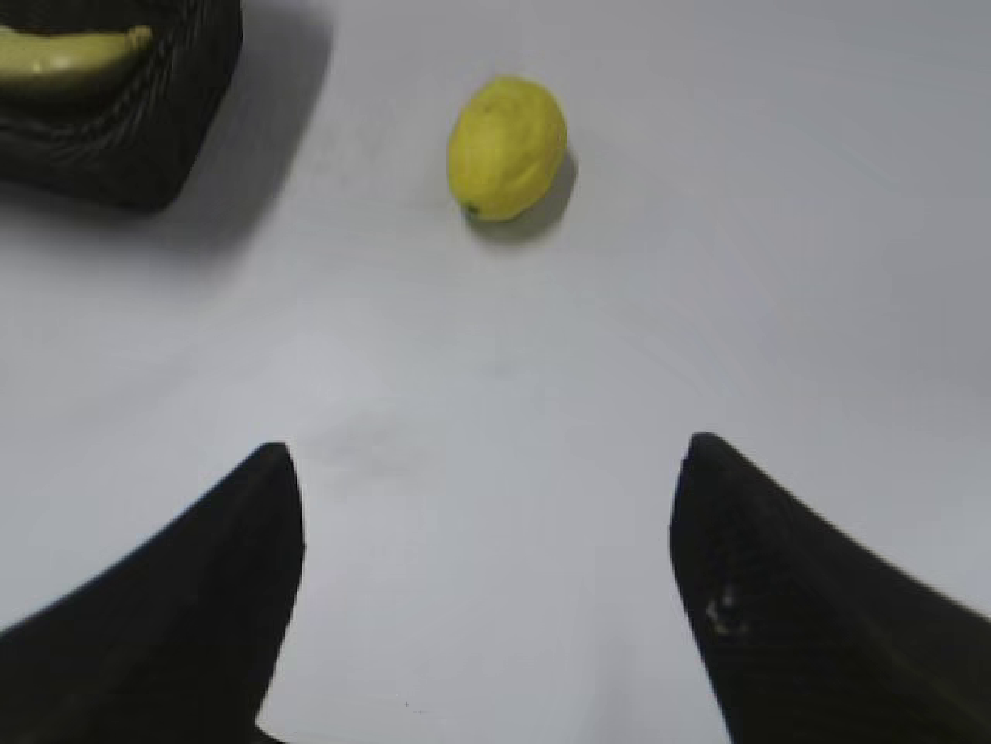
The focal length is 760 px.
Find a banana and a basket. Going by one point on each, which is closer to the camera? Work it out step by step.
Banana: pixel (67, 68), depth ≈ 42.0 cm
Basket: pixel (126, 151), depth ≈ 35.0 cm
Depths: 35.0 < 42.0
Answer: basket
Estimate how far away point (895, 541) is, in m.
0.353
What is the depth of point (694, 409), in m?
0.376
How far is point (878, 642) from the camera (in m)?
0.068
